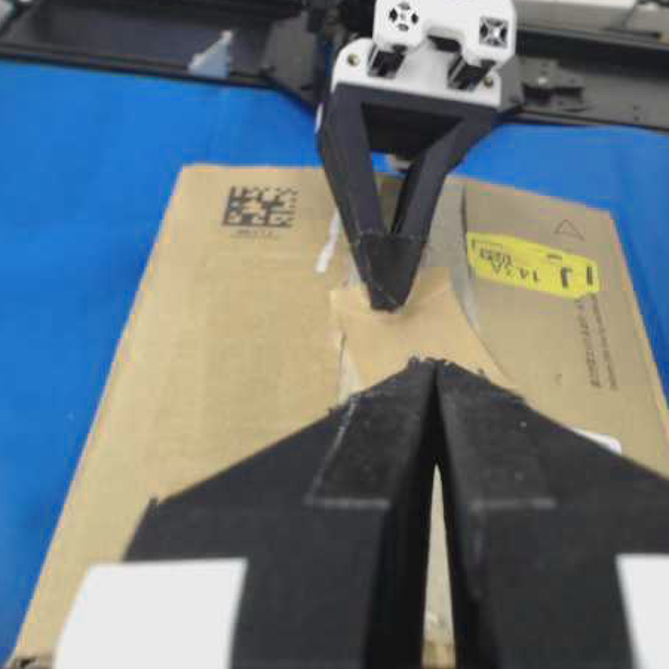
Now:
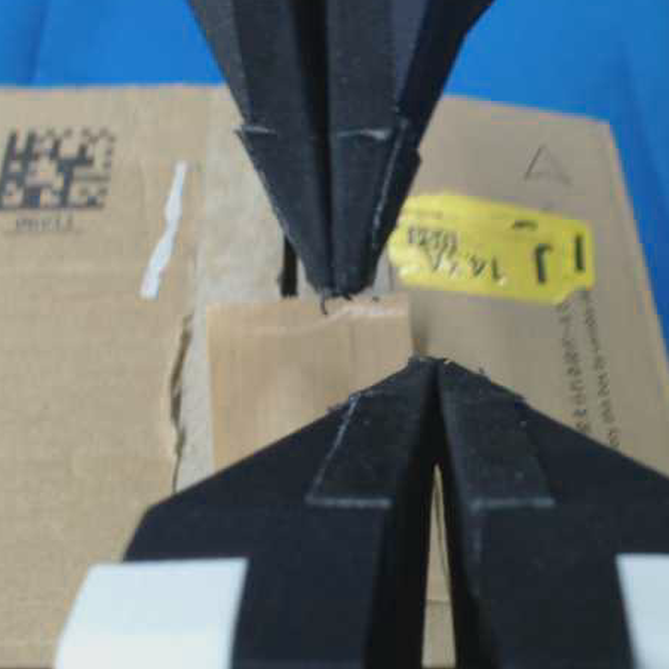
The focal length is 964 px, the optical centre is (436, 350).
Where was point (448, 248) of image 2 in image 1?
[505, 262]
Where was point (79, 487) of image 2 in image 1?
[285, 357]
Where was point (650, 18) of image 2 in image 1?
[644, 187]
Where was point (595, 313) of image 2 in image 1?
[600, 307]
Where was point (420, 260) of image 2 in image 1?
[488, 266]
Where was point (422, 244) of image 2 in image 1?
[489, 258]
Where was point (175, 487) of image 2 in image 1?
[341, 362]
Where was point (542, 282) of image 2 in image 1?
[565, 286]
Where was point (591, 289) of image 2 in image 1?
[597, 294]
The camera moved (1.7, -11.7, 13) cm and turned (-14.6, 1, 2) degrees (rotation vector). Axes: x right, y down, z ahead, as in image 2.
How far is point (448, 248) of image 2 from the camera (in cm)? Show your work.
Match in image 1: (505, 262)
Lens distortion: small
With the camera's turn undone = (505, 262) rotated by (14.6, -1, -2) degrees = (484, 1)
Parallax in y = 1 - 248 = -247 px
Pixels from centre = 1 - 350 = -349 px
Depth = (focal length * move down - pixels from centre * move ahead) / parallax = (964 * (-11.7) - (-349) * 13) / (-247) = (-11278.8 - (-4537)) / (-247) = -6741.8 / (-247) = 27.3 cm
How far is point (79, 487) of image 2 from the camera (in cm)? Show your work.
Match in image 1: (285, 357)
Lens distortion: small
With the camera's turn undone = (285, 357) rotated by (14.6, -1, -2) degrees = (259, 112)
Parallax in y = 112 - 487 = -375 px
Pixels from centre = 112 - 350 = -238 px
Depth = (focal length * move down - pixels from centre * move ahead) / parallax = (964 * (-11.7) - (-238) * 13) / (-375) = (-11278.8 - (-3094)) / (-375) = -8184.8 / (-375) = 21.8 cm
